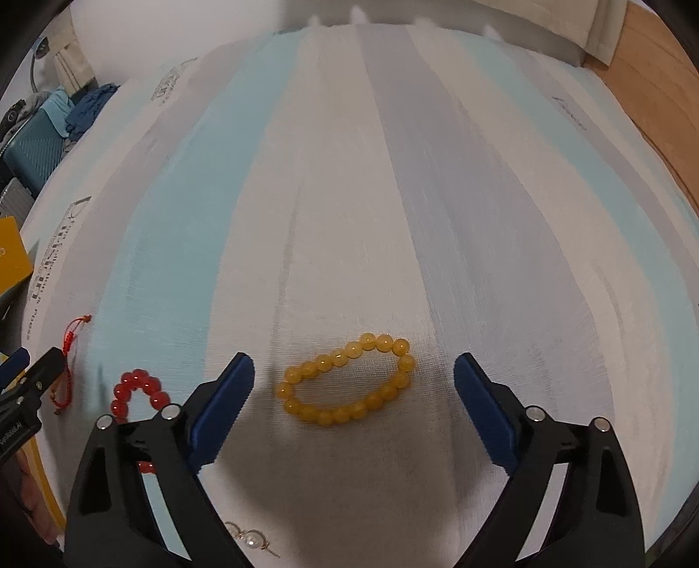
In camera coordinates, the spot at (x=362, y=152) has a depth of 25.1 cm.
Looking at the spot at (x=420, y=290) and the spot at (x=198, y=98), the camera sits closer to the spot at (x=420, y=290).
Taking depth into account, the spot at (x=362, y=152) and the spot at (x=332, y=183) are 5.7 cm apart.
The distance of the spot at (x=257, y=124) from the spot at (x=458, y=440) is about 38.8 cm.
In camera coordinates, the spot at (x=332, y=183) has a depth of 22.7 cm.
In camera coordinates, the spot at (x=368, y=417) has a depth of 13.5 cm.
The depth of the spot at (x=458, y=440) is 12.7 cm.
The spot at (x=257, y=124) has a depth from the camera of 29.0 cm.
